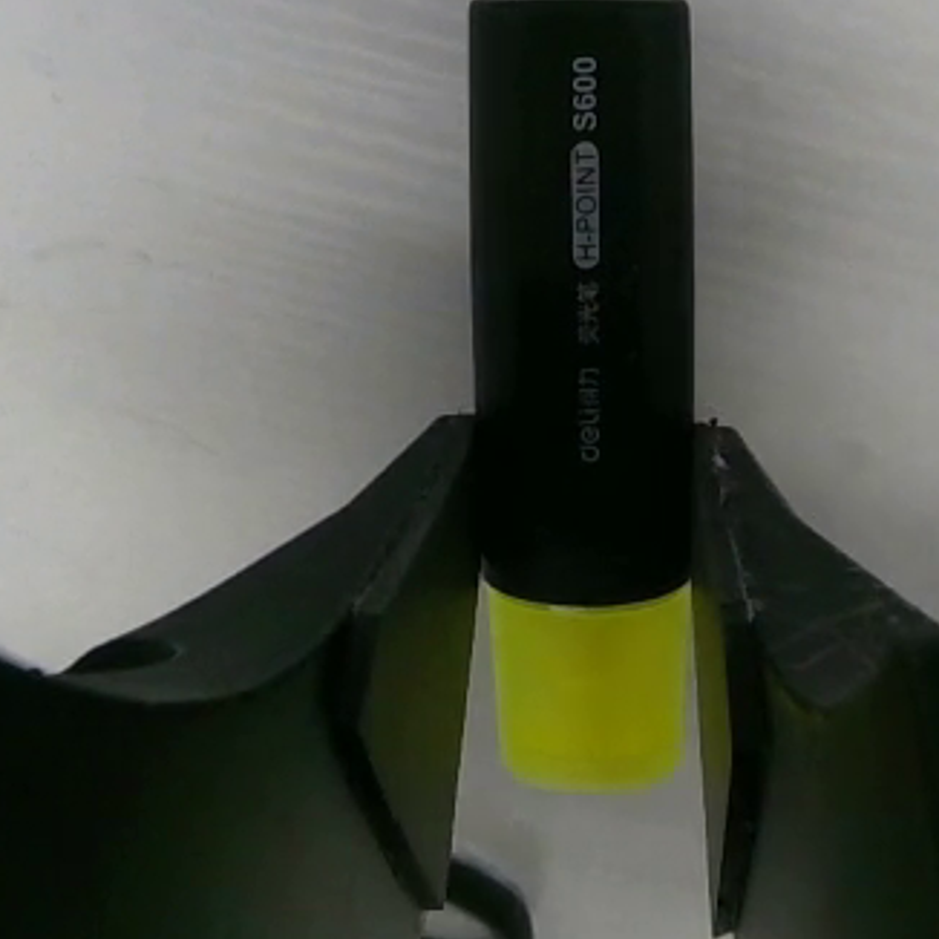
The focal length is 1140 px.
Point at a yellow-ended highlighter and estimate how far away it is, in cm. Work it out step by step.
Pixel: (583, 211)
Opposite edges: (475, 392), (691, 390)
Apparent span = √((691 - 475)² + (392 - 390)²) = 216 px
Actual span ≈ 2.6 cm
Distance from the camera = focal length × actual span / apparent span = 1140 × 2.6 / 216 = 13.7 cm
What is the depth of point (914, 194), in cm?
14.9
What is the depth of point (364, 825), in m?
0.091
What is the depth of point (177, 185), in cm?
15.0
